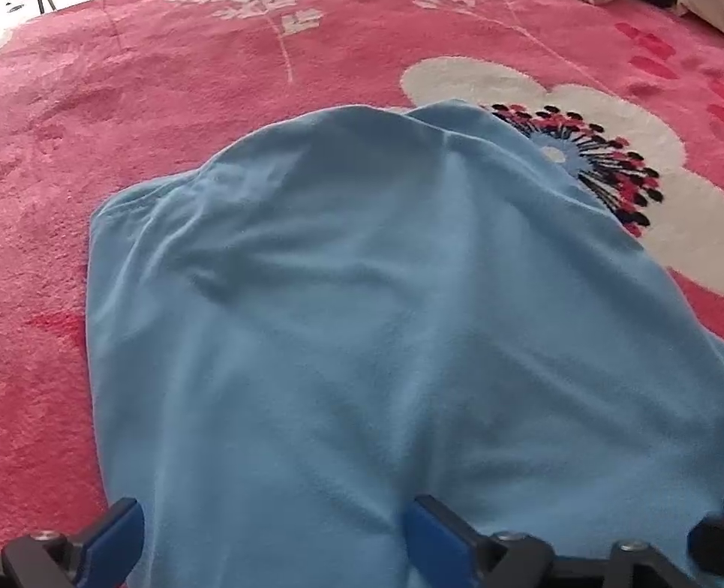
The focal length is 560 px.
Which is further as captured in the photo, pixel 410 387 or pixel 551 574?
pixel 410 387

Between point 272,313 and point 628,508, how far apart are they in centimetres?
13.5

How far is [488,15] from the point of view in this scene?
1.464ft

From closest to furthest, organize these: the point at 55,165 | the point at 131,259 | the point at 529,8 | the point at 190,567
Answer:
the point at 190,567 < the point at 131,259 < the point at 55,165 < the point at 529,8

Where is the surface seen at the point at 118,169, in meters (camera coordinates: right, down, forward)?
(-0.133, -0.073, 0.286)

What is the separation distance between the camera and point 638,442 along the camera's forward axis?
160 millimetres

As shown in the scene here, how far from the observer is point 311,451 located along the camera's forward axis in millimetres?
162

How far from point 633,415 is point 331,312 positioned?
11.0 centimetres

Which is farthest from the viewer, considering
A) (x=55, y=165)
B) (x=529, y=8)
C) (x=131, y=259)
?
(x=529, y=8)

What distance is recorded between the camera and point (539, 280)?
203mm

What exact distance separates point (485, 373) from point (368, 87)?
233mm

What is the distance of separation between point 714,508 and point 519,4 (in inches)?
18.93

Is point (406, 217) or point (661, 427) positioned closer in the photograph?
point (661, 427)

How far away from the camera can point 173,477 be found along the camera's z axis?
0.157 metres

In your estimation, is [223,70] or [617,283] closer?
[617,283]

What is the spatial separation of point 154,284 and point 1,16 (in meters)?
2.781

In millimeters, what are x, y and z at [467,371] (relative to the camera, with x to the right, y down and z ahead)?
(34, 24, 174)

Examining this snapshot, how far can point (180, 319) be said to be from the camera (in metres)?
0.195

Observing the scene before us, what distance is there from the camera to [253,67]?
0.365 meters

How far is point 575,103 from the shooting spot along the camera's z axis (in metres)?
0.343

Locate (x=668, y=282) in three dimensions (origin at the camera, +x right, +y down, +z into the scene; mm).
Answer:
(122, -9, 197)

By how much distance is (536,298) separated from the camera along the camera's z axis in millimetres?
198

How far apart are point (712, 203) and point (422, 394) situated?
9.25 inches
